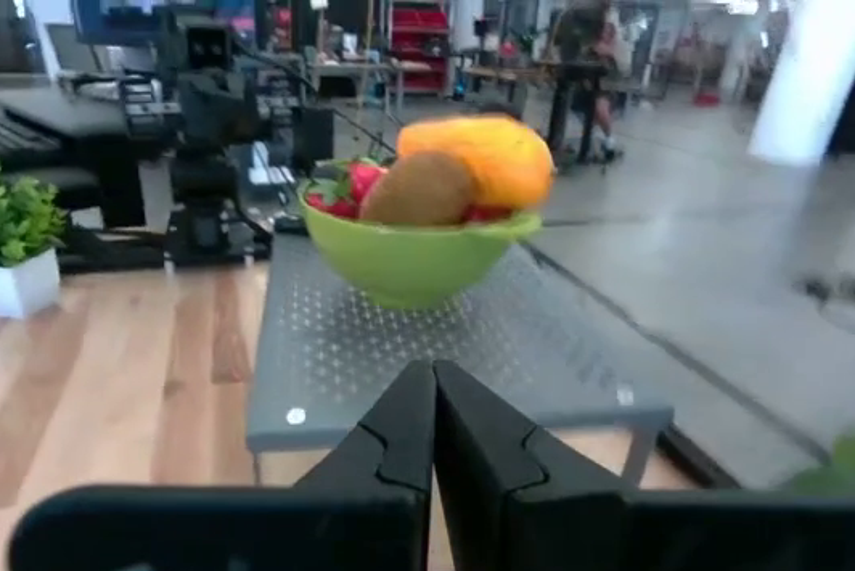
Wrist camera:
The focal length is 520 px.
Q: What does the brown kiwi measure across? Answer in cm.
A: about 6 centimetres
